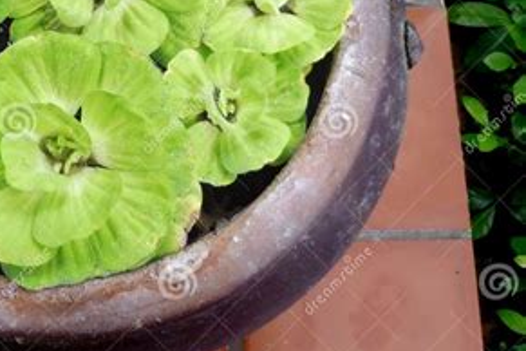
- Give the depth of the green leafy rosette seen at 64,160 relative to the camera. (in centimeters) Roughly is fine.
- 116 centimeters
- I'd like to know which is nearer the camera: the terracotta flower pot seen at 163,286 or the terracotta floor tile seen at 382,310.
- the terracotta flower pot
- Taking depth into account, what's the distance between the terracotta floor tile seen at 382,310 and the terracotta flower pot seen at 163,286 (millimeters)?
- 429 millimeters
